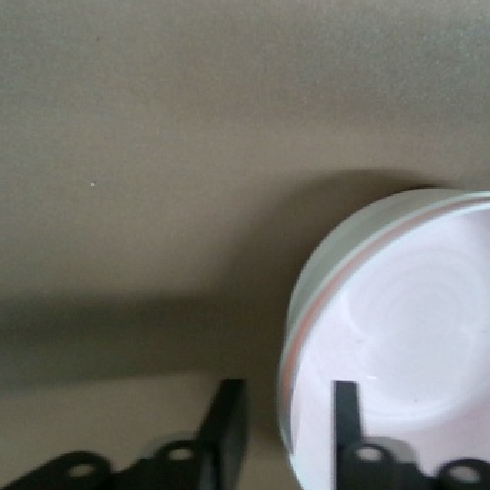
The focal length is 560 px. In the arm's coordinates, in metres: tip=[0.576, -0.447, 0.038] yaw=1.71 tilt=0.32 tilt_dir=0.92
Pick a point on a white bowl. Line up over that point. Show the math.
White bowl: pixel (485, 319)
Where the gripper would land: (288, 435)
Gap right in the picture ≈ 0.074 m
Gap up in the picture ≈ 0.018 m
Picture right, in the arm's axes = (cos(yaw), sin(yaw)) = (cos(1.71), sin(1.71)) = (-0.139, 0.990)
Picture up, in the arm's axes = (-sin(yaw), cos(yaw)) = (-0.990, -0.139)
Move = gap right · picture right + gap up · picture up = 0.074 · (-0.139, 0.990) + 0.018 · (-0.990, -0.139) = (-0.028, 0.071) m
Target = tip + move = (0.576, -0.447) + (-0.028, 0.071) = (0.548, -0.376) m
Distance to move = √((-0.028)² + 0.071²) = 0.076 m
Already lined up (within 0.02 m)? 0.076 ≥ 0.02, so no
